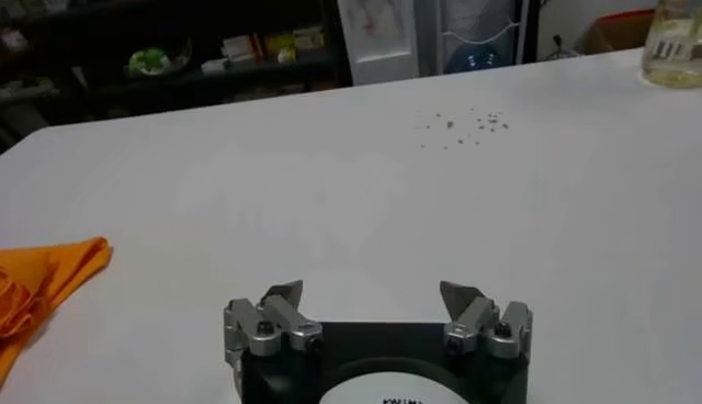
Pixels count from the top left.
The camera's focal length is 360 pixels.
Less than 60 cm between the lens and the shirt at [44, 275]? Write 1 for yes and 0 for no. -> 1
Tell me how far into the scene the point at [99, 334] sits, measured from the camera. Answer in cm. Number only. -> 35.3
Is the point at [440, 182] out past 17 cm from the camera? Write 1 for yes and 0 for no. -> 1
The point at [83, 249] and the point at [269, 70]: which of them is farther from the lens? -> point at [269, 70]
For the log: distance between the shirt at [44, 275] and the point at [99, 334]? Answer in cm. Number only. -> 12.5
